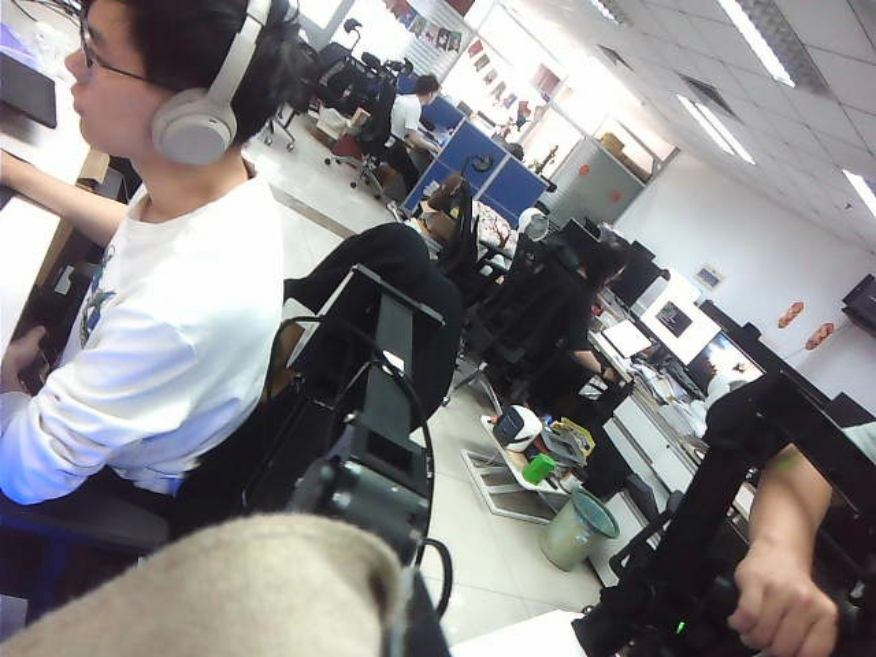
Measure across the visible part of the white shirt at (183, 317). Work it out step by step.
Physical size: about 48.0 cm
Endpoints: (64, 494), (268, 192)
Size in the image = sqrt((268 - 64)^2 + (494 - 192)^2) = 364 px
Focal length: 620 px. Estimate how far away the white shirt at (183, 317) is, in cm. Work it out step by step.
Distance from the camera = focal length * physical size / size in the image = 620 * 48.0 / 364 = 81.8 cm
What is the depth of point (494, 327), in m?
3.77
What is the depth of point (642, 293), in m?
4.33
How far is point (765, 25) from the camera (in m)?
4.06
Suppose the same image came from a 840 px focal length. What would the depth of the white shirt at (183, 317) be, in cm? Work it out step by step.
Distance from the camera = focal length * physical size / size in the image = 840 * 48.0 / 364 = 110.8 cm
